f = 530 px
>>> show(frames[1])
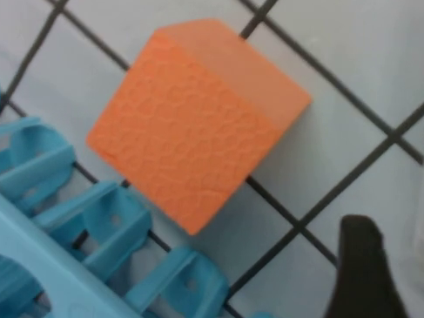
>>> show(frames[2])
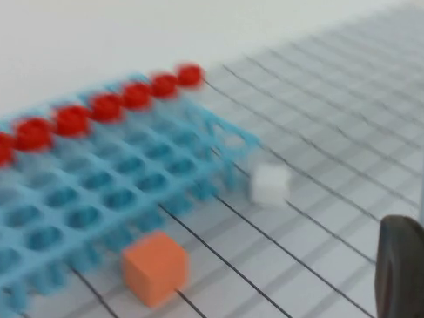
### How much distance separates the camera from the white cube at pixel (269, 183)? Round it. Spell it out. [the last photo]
twenty inches

